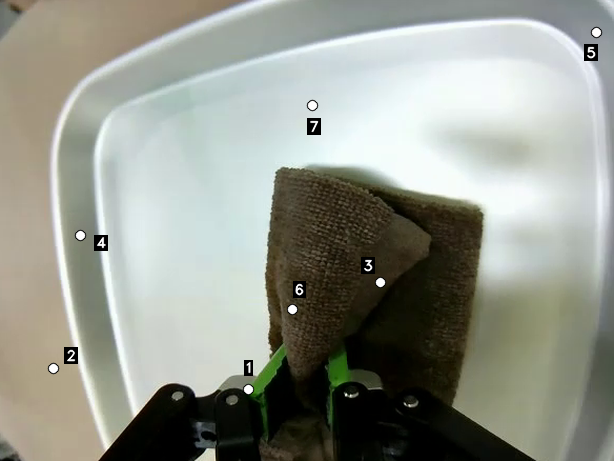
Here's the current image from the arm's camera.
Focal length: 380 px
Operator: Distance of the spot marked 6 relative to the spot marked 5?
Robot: 144 millimeters
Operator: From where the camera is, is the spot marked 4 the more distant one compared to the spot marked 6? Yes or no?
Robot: yes
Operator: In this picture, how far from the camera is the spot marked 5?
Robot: 92 millimeters
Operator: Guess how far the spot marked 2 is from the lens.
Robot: 288 millimeters
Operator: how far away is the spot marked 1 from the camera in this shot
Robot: 110 millimeters
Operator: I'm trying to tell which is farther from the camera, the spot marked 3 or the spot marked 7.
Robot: the spot marked 7
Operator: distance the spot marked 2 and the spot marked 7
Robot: 329 millimeters
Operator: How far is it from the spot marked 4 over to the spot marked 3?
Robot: 187 millimeters
